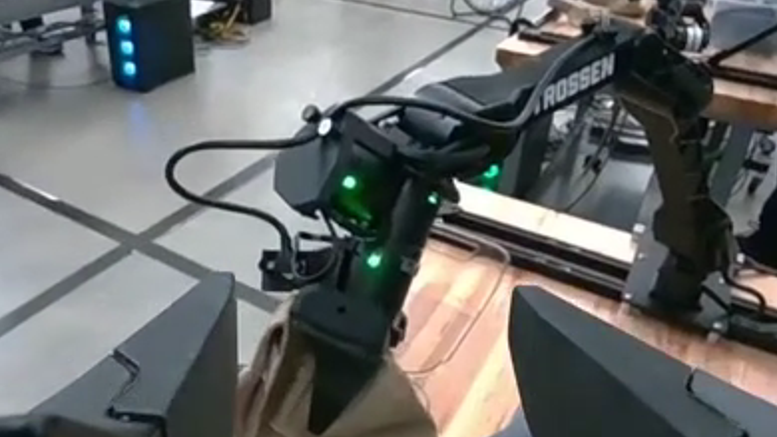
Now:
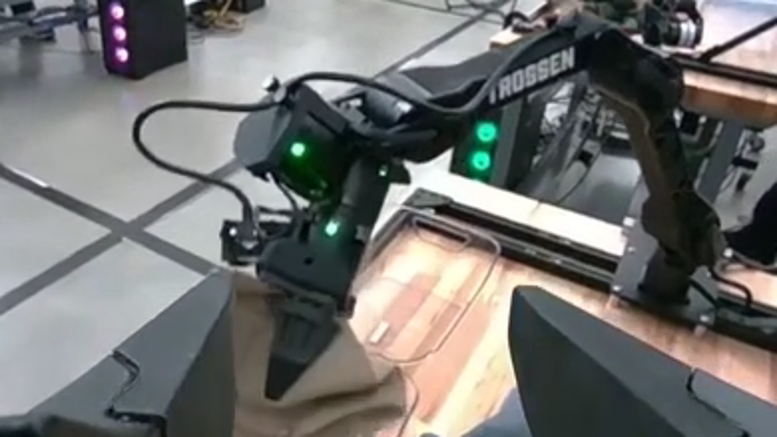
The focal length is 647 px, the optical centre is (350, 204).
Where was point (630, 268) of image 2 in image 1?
[641, 275]
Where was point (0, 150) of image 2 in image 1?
[11, 165]
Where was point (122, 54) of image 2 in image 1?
[130, 68]
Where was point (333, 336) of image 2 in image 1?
moved
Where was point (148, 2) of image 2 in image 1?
[155, 16]
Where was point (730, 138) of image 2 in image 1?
[739, 142]
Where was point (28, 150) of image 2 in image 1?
[39, 164]
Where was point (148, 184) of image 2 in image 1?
[157, 196]
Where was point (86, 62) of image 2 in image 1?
[94, 76]
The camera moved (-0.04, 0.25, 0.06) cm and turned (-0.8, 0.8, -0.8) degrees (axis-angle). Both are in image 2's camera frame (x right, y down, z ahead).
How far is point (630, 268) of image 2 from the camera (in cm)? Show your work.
Match in image 1: (641, 275)
Lens distortion: small
Corrected for the turn = (641, 275) rotated by (0.8, -0.8, 0.8) degrees = (629, 269)
Parallax in x = 629 − 630 = -1 px, too small to triangulate
Depth by eye ≈ 89.2 cm
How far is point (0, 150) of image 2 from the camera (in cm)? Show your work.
Match in image 1: (11, 165)
Lens distortion: small
Corrected for the turn = (11, 165) rotated by (0.8, -0.8, 0.8) degrees = (0, 151)
Parallax in y = 151 − 150 = 1 px, too small to triangulate
Depth by eye ≈ 286.5 cm
